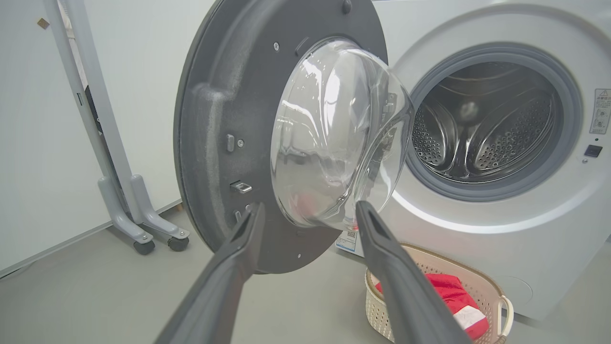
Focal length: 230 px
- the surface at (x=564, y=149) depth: 0.43 metres
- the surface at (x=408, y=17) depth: 0.47 metres
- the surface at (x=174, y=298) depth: 0.53 metres
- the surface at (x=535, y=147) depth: 0.46 metres
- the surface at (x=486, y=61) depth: 0.45 metres
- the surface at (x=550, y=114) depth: 0.43 metres
